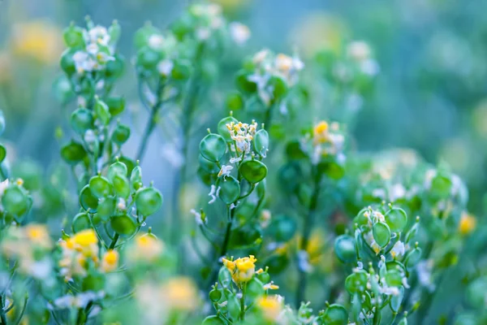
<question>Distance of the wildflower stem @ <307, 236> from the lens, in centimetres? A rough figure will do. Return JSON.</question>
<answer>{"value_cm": 13}</answer>
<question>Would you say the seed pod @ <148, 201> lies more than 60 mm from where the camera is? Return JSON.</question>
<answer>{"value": true}</answer>
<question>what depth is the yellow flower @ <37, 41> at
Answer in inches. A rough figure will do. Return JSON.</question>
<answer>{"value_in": 7}</answer>
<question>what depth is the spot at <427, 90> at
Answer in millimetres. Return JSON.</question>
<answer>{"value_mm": 188}</answer>
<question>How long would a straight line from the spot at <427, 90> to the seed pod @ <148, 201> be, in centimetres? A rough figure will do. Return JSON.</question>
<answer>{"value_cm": 9}</answer>
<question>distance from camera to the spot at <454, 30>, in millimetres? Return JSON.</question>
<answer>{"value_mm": 198}</answer>
